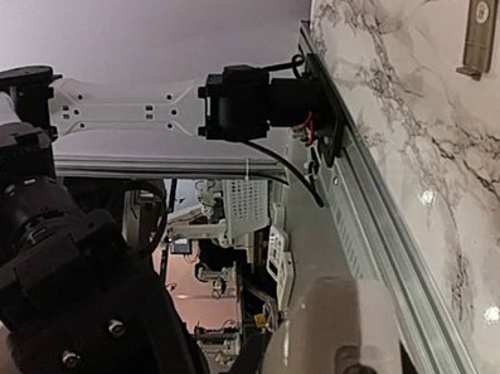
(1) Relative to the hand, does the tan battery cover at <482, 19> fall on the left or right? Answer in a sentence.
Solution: To reach the tan battery cover at <482, 19>, the hand has to go right.
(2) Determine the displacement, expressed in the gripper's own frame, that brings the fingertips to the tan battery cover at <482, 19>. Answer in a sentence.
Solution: In the tool frame, the offset from the fingertips to the tan battery cover at <482, 19> is 8.8cm right, 4.6cm up and 15.0cm forward.
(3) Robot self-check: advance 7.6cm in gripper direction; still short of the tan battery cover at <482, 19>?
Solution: yes
